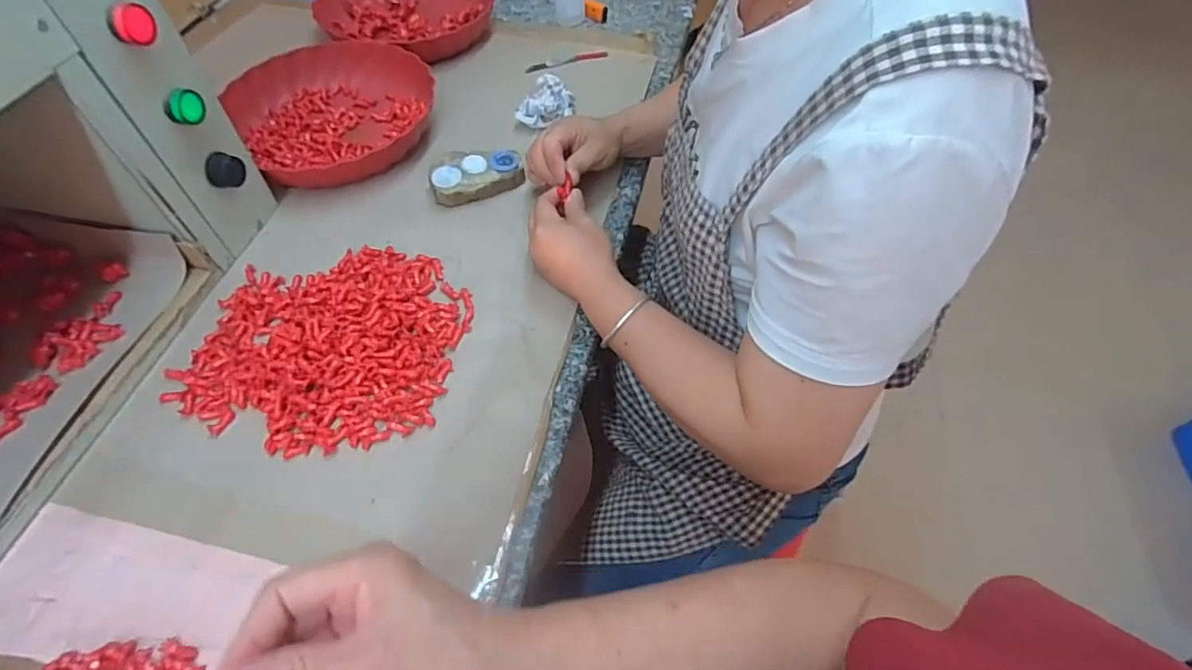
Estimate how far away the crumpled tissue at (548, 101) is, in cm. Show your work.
Endpoints: (558, 77), (525, 126)
Real size ≈ 7.2 cm
Apparent size = √((558 - 525)² + (126 - 77)²) = 59 px
Focal length ≈ 560 px
Distance = focal length · real size / apparent size = 560 · 7.2 / 59 = 68.3 cm
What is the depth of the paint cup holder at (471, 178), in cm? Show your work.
Endpoints: (430, 187), (524, 168)
Real size ≈ 10.5 cm
Apparent size = √((524 - 430)² + (187 - 168)²) = 96 px
Distance = focal length · real size / apparent size = 560 · 10.5 / 96 = 61.2 cm
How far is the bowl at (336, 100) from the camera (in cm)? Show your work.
Endpoints: (219, 100), (433, 100)
Real size ≈ 25.5 cm
Apparent size = 433 - 219 = 214 px
Distance = focal length · real size / apparent size = 560 · 25.5 / 214 = 66.7 cm
